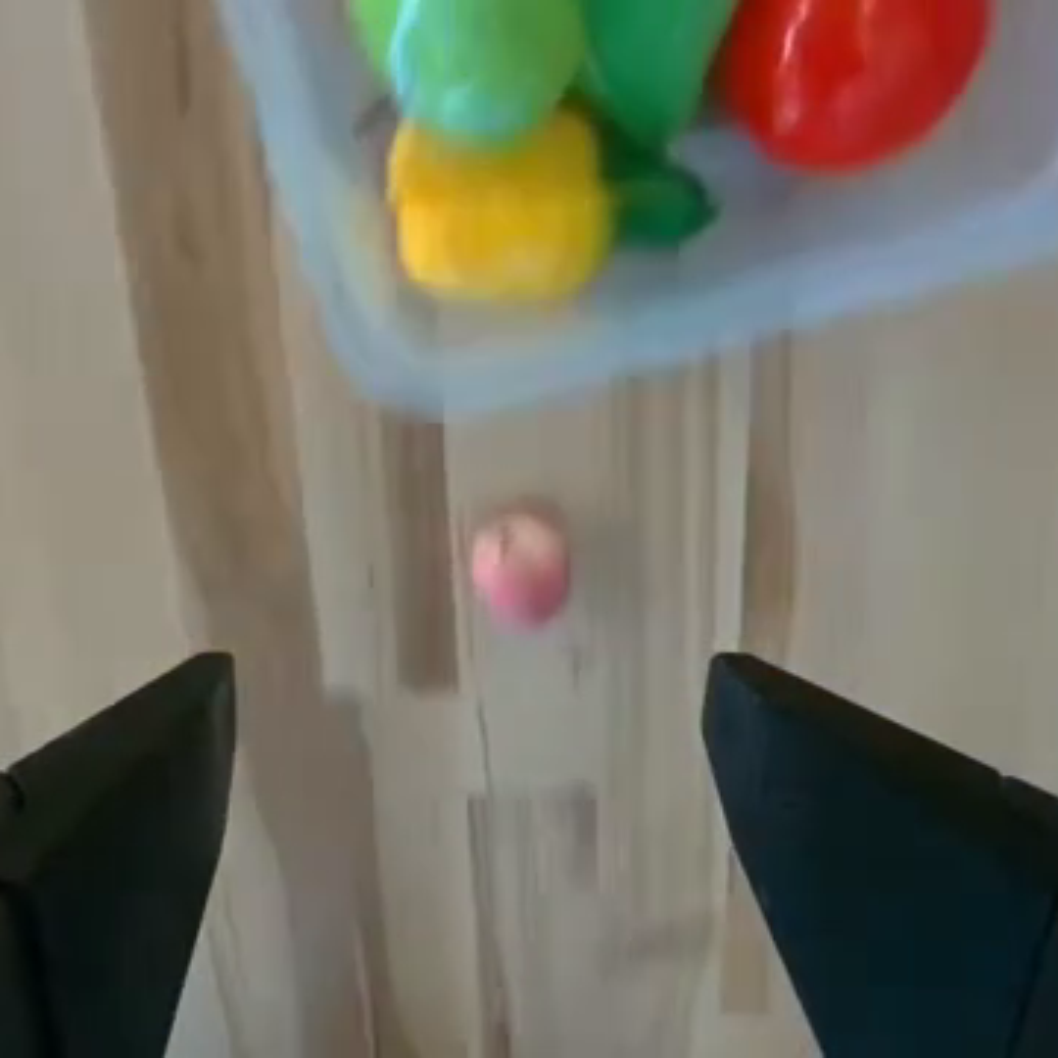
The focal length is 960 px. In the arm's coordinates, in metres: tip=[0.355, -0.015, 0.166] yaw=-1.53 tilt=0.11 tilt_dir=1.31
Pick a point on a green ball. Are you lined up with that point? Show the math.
Green ball: at (477, 60)
Going straight down, the gripper lands at: (507, 415)
Gap right in the image: about -0.008 m
Gap up in the image: about 0.085 m
Image right, in the arm's axes = (cos(yaw), sin(yaw)) = (cos(-1.53), sin(-1.53)) = (0.041, -0.999)
Image up, in the arm's axes = (-sin(yaw), cos(yaw)) = (0.999, 0.041)
Move = gap right * image right + gap up * image up = -0.008 * (0.041, -0.999) + 0.085 * (0.999, 0.041) = (0.085, 0.011) m
Target = tip + move = (0.355, -0.015) + (0.085, 0.011) = (0.440, -0.004) m
Distance to move = sqrt(0.085^2 + 0.011^2) = 0.086 m
Lined up (within 0.02 m)? 0.086 >= 0.02, so no
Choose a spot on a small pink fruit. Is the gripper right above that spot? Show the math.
Small pink fruit: at (518, 553)
Going straight down, the gripper lands at: (507, 415)
Gap right in the image: about 0.005 m
Gap up in the image: about -0.036 m
Image right, in the arm's axes = (cos(yaw), sin(yaw)) = (cos(-1.53), sin(-1.53)) = (0.041, -0.999)
Image up, in the arm's axes = (-sin(yaw), cos(yaw)) = (0.999, 0.041)
Move = gap right * image right + gap up * image up = 0.005 * (0.041, -0.999) + (-0.036) * (0.999, 0.041) = (-0.036, -0.006) m
Target = tip + move = (0.355, -0.015) + (-0.036, -0.006) = (0.319, -0.021) m
Distance to move = sqrt((-0.036)^2 + (-0.006)^2) = 0.036 m
Lined up (within 0.02 m)? 0.036 >= 0.02, so no
